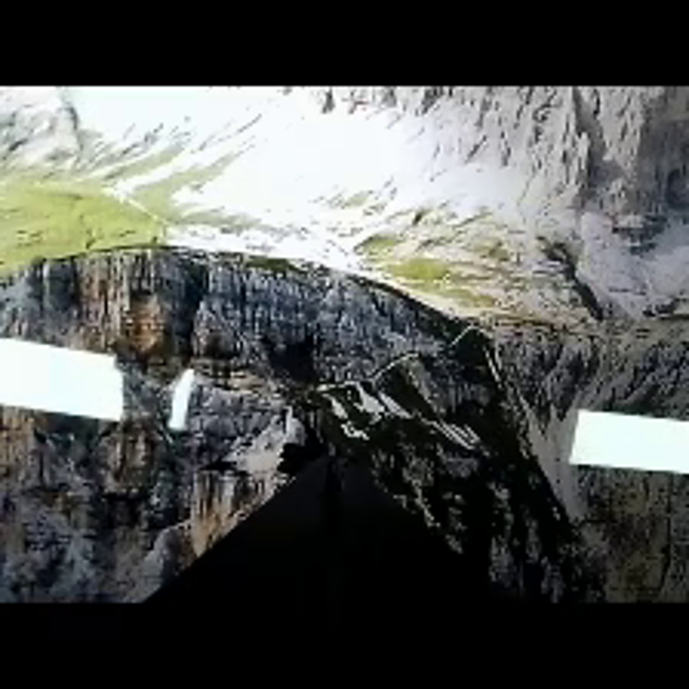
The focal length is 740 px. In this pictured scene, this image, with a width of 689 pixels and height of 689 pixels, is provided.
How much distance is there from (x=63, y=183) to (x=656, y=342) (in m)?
0.37

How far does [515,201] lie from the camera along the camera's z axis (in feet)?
1.44

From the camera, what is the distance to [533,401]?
1.518 ft

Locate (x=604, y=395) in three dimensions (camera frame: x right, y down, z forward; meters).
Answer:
(0.181, 0.024, 0.471)

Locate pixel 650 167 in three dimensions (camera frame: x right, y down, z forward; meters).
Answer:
(0.201, -0.117, 0.451)

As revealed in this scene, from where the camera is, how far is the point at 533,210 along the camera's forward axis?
0.44 m

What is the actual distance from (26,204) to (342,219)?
171mm

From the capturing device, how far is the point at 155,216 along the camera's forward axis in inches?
15.86

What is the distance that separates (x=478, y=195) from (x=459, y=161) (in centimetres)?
2.3

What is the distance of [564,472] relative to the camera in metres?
0.47

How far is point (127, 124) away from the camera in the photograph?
0.39 metres

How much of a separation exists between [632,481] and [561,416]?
7.0 centimetres

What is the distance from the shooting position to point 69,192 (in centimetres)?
39.3

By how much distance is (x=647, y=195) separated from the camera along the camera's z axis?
45.4 centimetres

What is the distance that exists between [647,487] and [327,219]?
0.28 m

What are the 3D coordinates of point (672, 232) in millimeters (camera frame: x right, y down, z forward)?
(219, -79, 461)

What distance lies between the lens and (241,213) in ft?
1.35

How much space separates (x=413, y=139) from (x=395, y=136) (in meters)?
0.01
